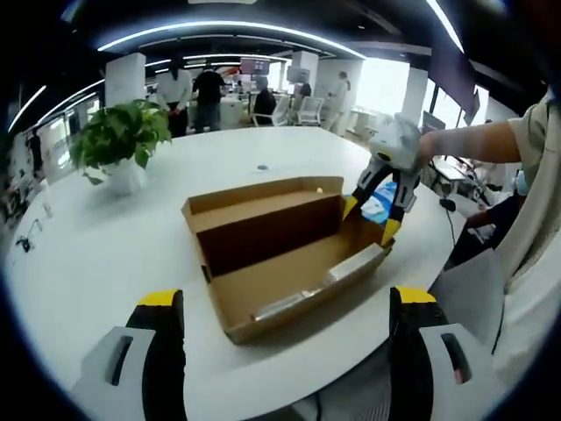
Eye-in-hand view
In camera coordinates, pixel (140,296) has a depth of 22.0 centimetres.
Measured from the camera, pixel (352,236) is 36.7 centimetres away.
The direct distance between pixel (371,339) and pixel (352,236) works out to 21.2 centimetres.
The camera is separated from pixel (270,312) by 22.2 centimetres.
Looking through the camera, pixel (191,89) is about 179.4 centimetres away.
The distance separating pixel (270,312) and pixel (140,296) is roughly 23.4 centimetres.
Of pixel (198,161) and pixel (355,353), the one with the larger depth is pixel (198,161).
